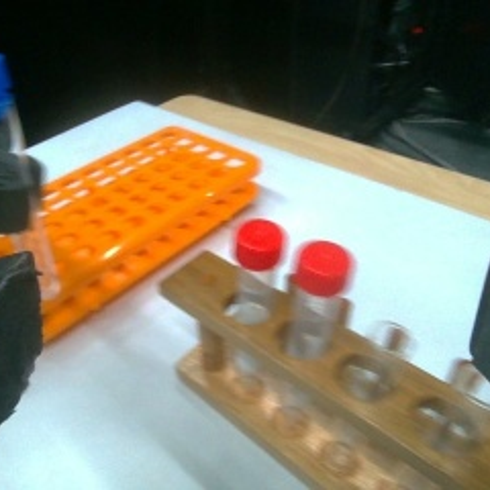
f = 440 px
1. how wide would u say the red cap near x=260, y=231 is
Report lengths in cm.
I'd put it at 1.8 cm.
